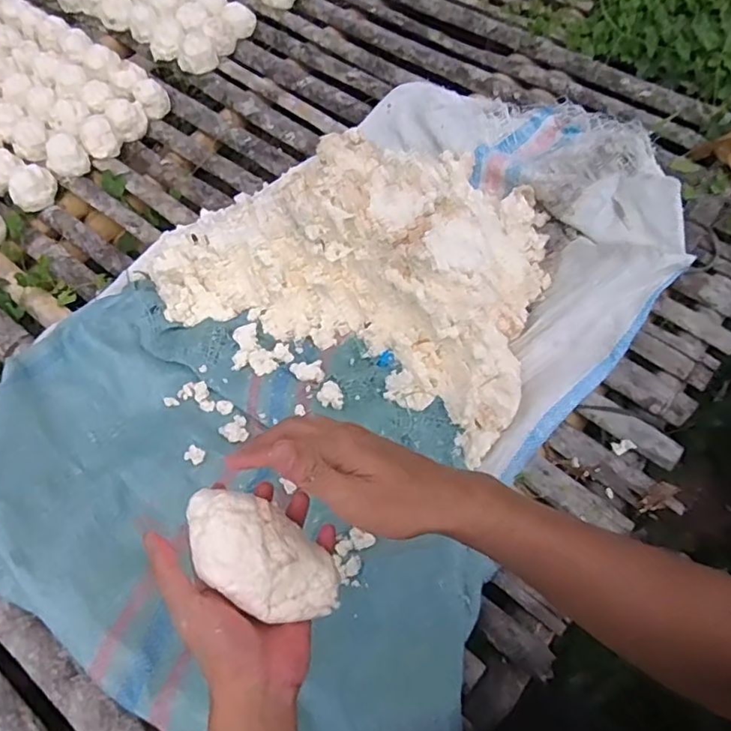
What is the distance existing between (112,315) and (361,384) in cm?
37.0

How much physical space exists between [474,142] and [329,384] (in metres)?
0.46

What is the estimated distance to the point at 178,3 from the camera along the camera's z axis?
3.593 ft

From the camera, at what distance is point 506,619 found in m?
0.64

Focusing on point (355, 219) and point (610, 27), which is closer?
point (355, 219)

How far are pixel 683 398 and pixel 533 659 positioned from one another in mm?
372

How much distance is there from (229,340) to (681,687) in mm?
628

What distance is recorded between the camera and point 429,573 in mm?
618

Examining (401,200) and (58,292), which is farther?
(58,292)

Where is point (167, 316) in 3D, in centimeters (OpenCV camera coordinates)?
(-28.8, -7.2, 80.1)

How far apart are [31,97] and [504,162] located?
2.778 ft

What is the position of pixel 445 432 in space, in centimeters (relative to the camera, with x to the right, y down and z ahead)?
(10.2, 8.7, 73.4)

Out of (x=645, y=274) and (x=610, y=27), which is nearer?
(x=645, y=274)

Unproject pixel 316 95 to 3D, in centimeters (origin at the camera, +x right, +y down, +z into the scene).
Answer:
(-9.4, -50.5, 104.6)

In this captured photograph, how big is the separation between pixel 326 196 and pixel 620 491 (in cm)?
52.1

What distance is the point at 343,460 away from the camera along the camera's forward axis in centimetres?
37.5

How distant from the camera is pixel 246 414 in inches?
29.72

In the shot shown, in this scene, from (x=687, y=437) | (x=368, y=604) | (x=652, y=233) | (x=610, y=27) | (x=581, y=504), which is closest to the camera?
(x=368, y=604)

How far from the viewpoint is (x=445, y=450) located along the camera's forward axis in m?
0.72

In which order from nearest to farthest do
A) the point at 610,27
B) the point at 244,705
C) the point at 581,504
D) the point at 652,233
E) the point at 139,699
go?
the point at 244,705
the point at 139,699
the point at 581,504
the point at 652,233
the point at 610,27

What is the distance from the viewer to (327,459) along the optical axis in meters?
0.37

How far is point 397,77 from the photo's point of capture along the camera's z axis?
3.430 feet

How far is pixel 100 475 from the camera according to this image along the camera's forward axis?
0.66 metres
